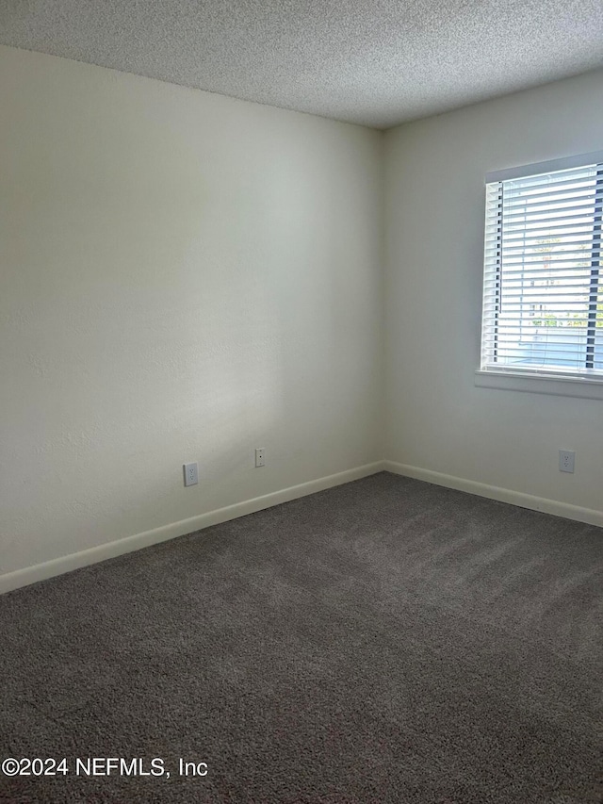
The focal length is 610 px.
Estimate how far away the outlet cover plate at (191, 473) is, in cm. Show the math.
Opposite edges: (190, 462), (191, 486)
True size ≈ 13.5 cm
Apparent size = √((191 - 190)² + (486 - 462)²) = 24 px
Depth = focal length × true size / apparent size = 610 × 13.5 / 24 = 343.1 cm
